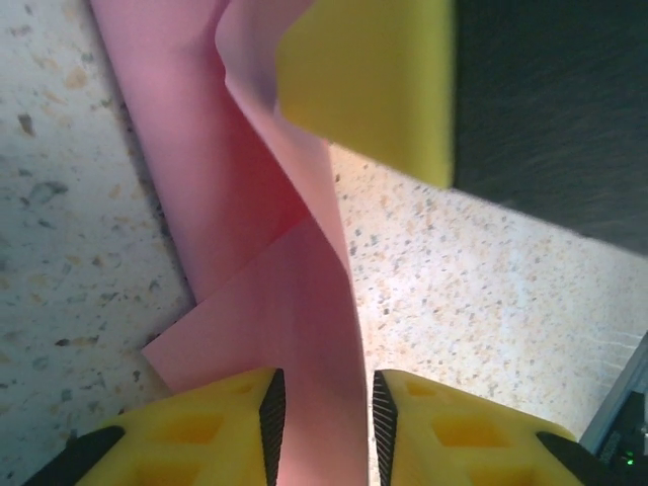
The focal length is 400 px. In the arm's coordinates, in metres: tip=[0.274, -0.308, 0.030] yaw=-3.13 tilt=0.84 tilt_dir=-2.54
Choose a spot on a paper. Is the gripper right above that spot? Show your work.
Paper: pixel (243, 203)
Spot straight below the gripper: (282, 366)
Error right in the picture ~ -0.011 m
Error up in the picture ~ 0.044 m
Picture right, in the arm's axes = (cos(yaw), sin(yaw)) = (cos(-3.13), sin(-3.13)) = (-1.000, -0.012)
Picture up, in the arm's axes = (-sin(yaw), cos(yaw)) = (0.012, -1.000)
Move = error right * picture right + error up * picture up = -0.011 * (-1.000, -0.012) + 0.044 * (0.012, -1.000) = (0.012, -0.044) m
Target = tip + move = (0.274, -0.308) + (0.012, -0.044) = (0.286, -0.352) m
Length of the move = sqrt(0.012**2 + (-0.044)**2) = 0.046 m
Lined up (within 0.02 m)? 0.046 >= 0.02, so no
